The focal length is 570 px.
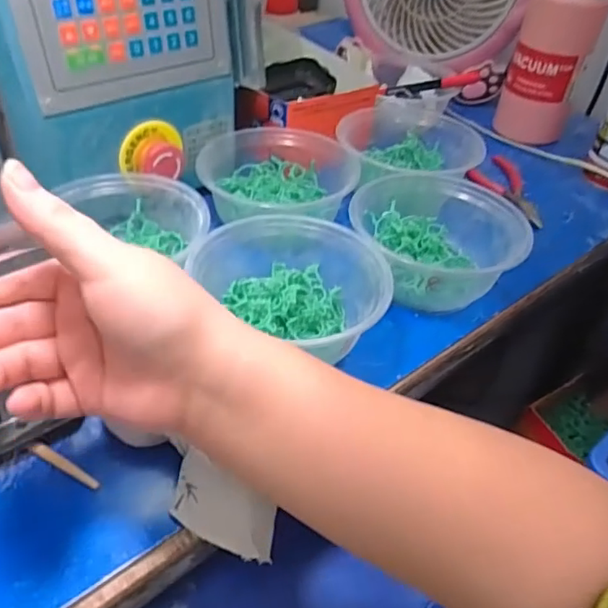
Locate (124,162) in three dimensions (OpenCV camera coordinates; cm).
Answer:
(-14.7, -11.5, 47.3)

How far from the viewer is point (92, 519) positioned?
0.304 m

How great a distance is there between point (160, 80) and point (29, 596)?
37.2 centimetres

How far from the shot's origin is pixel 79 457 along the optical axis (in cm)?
33.6

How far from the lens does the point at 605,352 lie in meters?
0.806

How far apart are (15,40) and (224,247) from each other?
0.191 metres

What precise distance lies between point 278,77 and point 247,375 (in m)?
0.527

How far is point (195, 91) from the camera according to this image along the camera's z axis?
0.485 m

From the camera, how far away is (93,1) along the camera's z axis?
1.328ft

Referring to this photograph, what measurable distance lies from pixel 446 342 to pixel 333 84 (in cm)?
35.6

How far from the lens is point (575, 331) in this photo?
863 mm

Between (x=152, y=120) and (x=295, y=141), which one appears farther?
(x=295, y=141)

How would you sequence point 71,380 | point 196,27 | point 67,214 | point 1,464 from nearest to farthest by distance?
point 67,214 → point 71,380 → point 1,464 → point 196,27

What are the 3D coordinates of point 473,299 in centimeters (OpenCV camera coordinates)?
(13.6, -0.3, 46.8)

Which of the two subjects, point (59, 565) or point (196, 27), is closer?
point (59, 565)

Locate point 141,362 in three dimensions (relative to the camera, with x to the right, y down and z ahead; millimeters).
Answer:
(-63, 23, 220)

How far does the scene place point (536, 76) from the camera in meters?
0.645

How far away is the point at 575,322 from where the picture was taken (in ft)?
2.833

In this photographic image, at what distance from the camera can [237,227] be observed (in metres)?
0.421

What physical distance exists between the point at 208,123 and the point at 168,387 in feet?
1.138

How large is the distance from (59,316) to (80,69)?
0.244 metres

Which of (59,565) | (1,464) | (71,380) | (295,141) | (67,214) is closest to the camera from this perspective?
(67,214)

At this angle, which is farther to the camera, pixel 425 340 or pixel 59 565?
pixel 425 340
